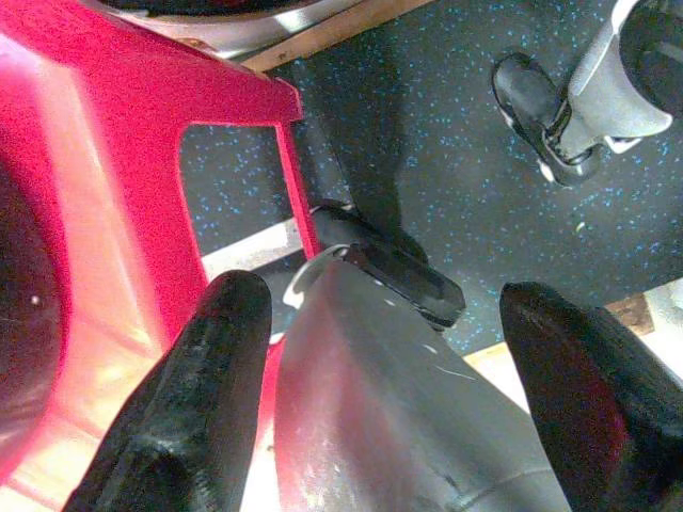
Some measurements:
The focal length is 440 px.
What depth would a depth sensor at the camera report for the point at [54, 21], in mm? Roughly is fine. Depth: 182 millimeters.
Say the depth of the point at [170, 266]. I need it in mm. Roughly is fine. It's 214 millimeters away.
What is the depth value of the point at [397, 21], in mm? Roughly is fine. Somewhere near 568 millimeters.
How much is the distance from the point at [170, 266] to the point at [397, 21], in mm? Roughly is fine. Just about 497 millimeters.
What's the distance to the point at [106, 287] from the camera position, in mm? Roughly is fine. Approximately 195 millimeters.
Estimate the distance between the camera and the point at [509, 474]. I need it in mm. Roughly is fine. Looks like 98 millimeters.
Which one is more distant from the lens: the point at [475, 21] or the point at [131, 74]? The point at [475, 21] is further away.
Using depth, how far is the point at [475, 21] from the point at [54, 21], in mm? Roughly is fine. Best guess: 525 millimeters.
